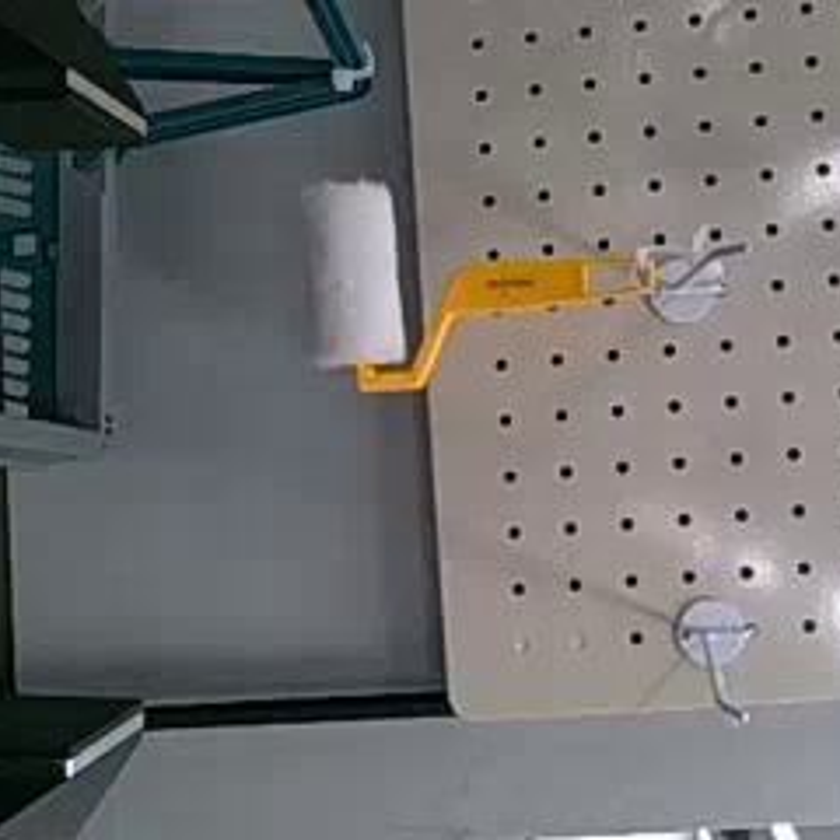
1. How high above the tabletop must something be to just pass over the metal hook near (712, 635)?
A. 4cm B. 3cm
A
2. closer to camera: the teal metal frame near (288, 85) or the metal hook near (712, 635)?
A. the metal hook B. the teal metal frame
B
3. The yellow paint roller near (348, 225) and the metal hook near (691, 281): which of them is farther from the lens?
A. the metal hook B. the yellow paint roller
A
